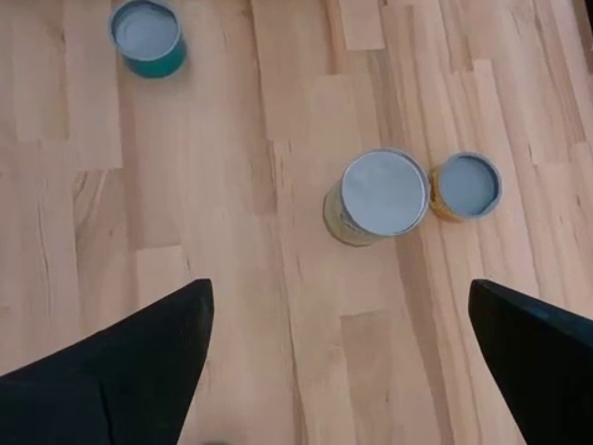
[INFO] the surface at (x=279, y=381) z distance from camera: 36.6 cm
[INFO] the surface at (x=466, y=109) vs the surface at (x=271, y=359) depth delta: 5.8 cm
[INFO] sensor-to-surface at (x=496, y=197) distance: 38.1 cm
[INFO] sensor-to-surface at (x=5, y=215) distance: 36.7 cm
